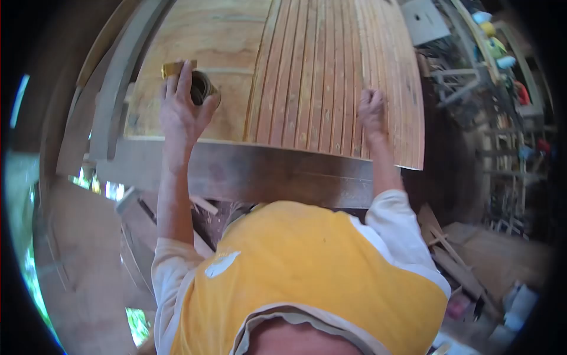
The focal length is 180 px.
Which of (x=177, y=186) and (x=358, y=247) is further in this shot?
(x=177, y=186)

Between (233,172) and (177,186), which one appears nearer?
(177,186)

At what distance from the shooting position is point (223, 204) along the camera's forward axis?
130.3cm

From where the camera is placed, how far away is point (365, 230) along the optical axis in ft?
0.811

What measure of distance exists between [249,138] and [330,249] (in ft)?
1.054

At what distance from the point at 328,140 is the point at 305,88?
15.5 cm

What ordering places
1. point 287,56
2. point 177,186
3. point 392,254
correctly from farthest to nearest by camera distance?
point 287,56 → point 177,186 → point 392,254

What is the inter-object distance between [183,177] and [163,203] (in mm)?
65

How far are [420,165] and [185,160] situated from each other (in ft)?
2.293

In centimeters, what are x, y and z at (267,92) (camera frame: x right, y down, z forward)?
(-4.5, -21.9, 42.9)

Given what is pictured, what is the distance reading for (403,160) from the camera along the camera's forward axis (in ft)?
1.651

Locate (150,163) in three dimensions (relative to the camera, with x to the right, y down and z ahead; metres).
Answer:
(-0.452, -0.048, 0.488)

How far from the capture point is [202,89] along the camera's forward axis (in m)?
0.295

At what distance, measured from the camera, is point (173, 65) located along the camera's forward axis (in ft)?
0.702

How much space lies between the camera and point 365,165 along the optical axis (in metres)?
0.574

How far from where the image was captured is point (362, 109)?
1.370 ft

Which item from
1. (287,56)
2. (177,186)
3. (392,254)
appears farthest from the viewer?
(287,56)

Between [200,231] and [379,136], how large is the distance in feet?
4.224

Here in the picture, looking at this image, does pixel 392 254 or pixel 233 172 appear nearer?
pixel 392 254

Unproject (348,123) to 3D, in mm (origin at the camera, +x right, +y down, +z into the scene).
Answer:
(177, -152, 465)

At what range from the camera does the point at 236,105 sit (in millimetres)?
423

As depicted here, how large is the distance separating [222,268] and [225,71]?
456mm

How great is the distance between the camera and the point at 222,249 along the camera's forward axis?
0.279m
